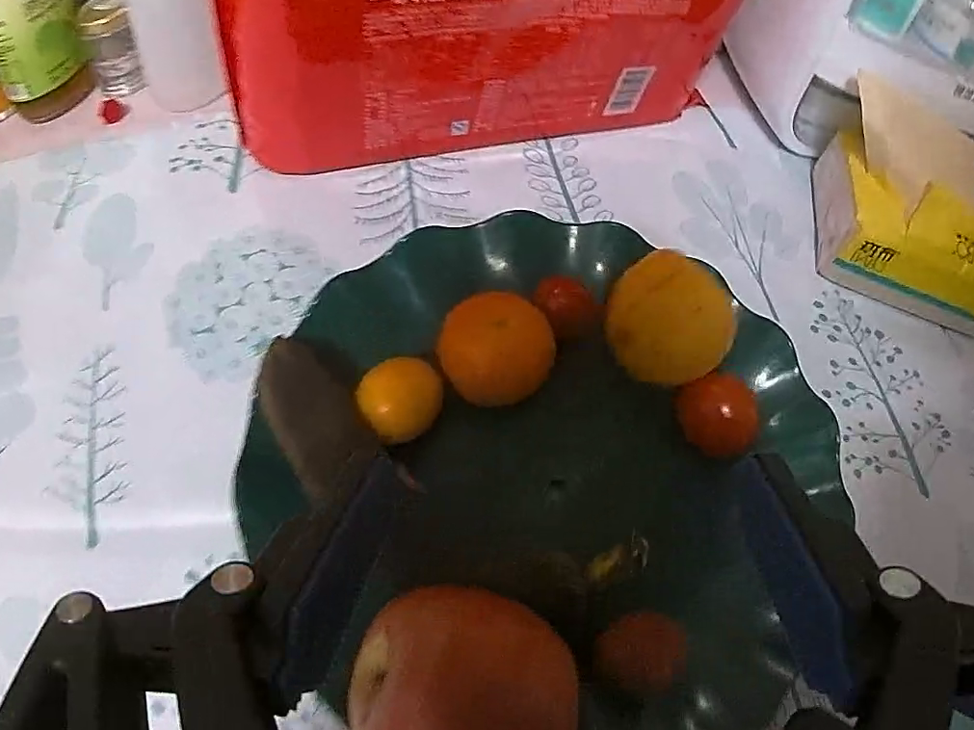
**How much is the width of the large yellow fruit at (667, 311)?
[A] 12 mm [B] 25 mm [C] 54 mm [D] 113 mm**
[C]

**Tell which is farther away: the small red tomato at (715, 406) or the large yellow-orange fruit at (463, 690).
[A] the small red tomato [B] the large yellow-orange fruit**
[A]

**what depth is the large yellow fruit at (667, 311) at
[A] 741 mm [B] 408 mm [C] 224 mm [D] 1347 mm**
[C]

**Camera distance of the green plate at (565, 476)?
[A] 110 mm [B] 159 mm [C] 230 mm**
[C]

